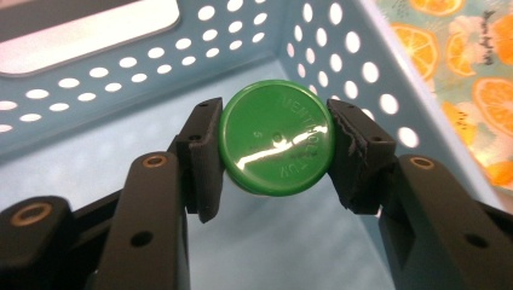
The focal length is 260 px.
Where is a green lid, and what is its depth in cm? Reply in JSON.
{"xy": [276, 137], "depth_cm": 9.7}
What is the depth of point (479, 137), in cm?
17.2
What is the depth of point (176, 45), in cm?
13.4
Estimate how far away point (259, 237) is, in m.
0.151
